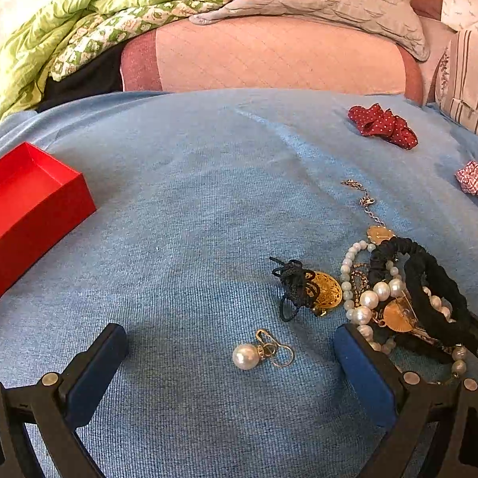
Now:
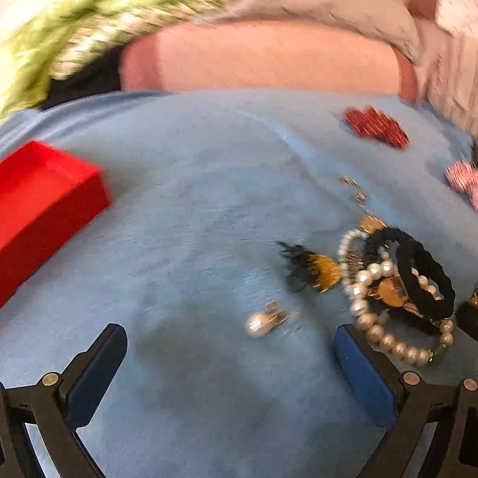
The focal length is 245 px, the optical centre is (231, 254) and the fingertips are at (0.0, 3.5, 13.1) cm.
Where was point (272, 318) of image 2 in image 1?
[261, 350]
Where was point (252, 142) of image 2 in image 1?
[249, 142]
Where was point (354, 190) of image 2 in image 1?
[360, 194]
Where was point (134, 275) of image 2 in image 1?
[114, 291]
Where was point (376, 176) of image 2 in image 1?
[383, 179]
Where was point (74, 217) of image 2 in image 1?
[60, 221]
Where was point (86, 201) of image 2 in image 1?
[73, 205]
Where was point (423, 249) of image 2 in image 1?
[436, 264]
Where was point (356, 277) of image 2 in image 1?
[360, 299]
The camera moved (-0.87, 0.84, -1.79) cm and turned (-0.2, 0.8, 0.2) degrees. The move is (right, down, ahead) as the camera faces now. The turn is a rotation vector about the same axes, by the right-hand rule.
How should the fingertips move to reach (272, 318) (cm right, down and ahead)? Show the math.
Match in image 1: (261, 350)
Lens distortion: too large to triangulate
Depth by eye ≈ 12.5 cm
Right of the camera ≈ 2.2 cm
Down from the camera ≈ 3.4 cm
From the fingertips = (right, down, depth) - fingertips = (2.2, 3.4, 12.5) - (0.0, 3.5, 13.1) = (2.2, -0.1, -0.6) cm
Between the fingers? maybe
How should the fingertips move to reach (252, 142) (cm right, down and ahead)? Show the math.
Match in image 1: (249, 142)
Lens distortion: small
Without the rotation = (249, 142) rotated by (0.2, -0.8, -0.2) degrees = (245, 141)
Disparity in x = 245 - 252 = -7 px, too small to triangulate
Depth by eye ≈ 26.0 cm
Right of the camera ≈ 2.5 cm
Down from the camera ≈ -12.9 cm
From the fingertips = (right, down, depth) - fingertips = (2.5, -12.9, 26.0) - (0.0, 3.5, 13.1) = (2.5, -16.4, 12.9) cm
Between the fingers? no
